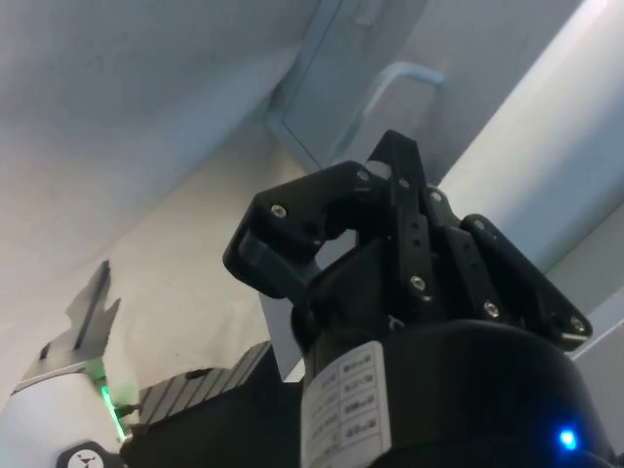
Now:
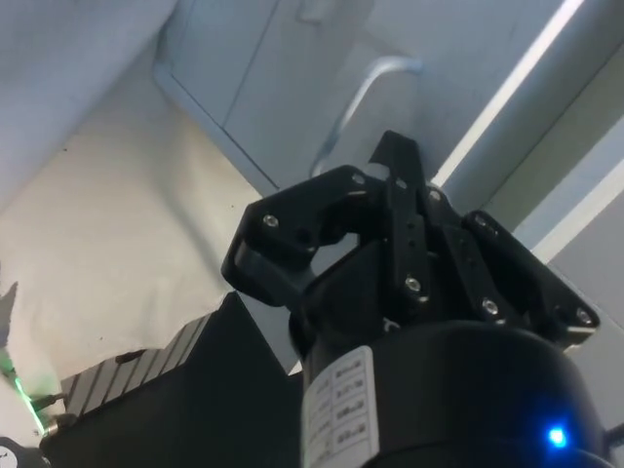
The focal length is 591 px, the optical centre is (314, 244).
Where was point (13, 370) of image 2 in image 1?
[103, 378]
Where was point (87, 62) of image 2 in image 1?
[214, 110]
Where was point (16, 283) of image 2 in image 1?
[119, 299]
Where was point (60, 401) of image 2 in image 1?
[136, 411]
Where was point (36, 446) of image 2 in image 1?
[117, 452]
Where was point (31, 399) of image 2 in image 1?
[115, 407]
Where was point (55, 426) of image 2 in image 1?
[130, 435]
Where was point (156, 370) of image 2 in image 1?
[218, 388]
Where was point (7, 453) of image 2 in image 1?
[95, 457]
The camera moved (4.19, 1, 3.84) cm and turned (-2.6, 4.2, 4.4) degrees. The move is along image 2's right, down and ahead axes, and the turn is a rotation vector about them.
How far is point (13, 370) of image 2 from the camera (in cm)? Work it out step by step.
Match in image 1: (103, 378)
Lens distortion: small
Corrected for the turn = (103, 378) rotated by (2.6, -4.2, -4.4) degrees = (65, 371)
Shift in x = 65 - 13 = 52 px
Pixels from centre = 65 - 314 = -249 px
Depth = (focal length * move right - pixels from centre * move ahead) / shift = (591 * 4.19 - (-249) * 3.84) / 52 = (2476.29 - (-956.16)) / 52 = 3432.45 / 52 = 66.0 cm
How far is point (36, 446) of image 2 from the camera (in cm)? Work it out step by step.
Match in image 1: (117, 452)
Lens distortion: small
Corrected for the turn = (117, 452) rotated by (2.6, -4.2, -4.4) degrees = (87, 444)
Shift in x = 87 - 36 = 51 px
Pixels from centre = 87 - 314 = -227 px
Depth = (focal length * move right - pixels from centre * move ahead) / shift = (591 * 4.19 - (-227) * 3.84) / 51 = (2476.29 - (-871.68)) / 51 = 3347.97 / 51 = 65.6 cm
